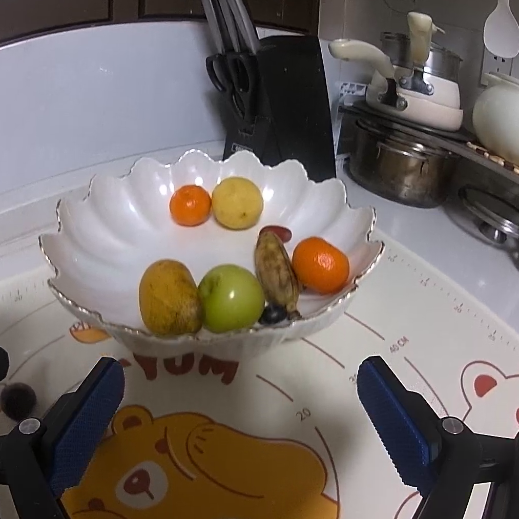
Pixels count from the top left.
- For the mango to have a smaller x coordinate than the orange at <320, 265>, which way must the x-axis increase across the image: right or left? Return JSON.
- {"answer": "right"}
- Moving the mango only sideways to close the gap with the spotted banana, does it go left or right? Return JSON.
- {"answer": "right"}
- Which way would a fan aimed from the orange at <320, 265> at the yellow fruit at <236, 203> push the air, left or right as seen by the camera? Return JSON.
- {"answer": "left"}
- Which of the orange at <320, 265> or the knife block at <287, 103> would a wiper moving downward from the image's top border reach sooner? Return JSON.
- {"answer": "the knife block"}
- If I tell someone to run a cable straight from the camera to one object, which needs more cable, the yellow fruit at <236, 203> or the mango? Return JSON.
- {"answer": "the yellow fruit"}
